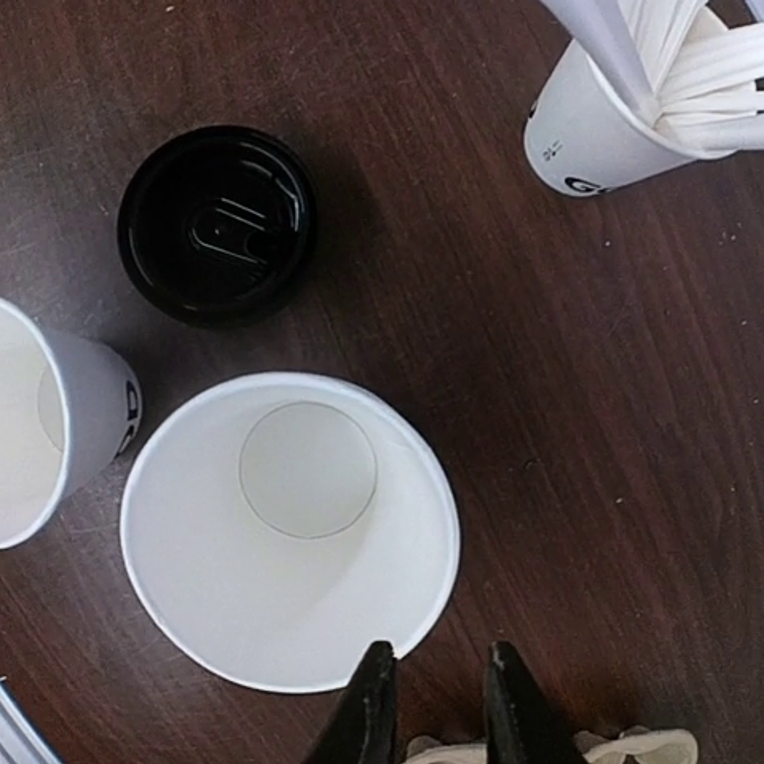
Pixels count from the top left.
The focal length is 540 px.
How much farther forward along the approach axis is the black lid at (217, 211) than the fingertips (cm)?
The black lid at (217, 211): 17.3 cm.

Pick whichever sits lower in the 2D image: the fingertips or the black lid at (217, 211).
In the 2D image, the fingertips appear lower than the black lid at (217, 211).

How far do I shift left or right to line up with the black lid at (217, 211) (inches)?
Just about 3.9 in to the left.

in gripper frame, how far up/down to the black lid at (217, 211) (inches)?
It's 2.6 in up.

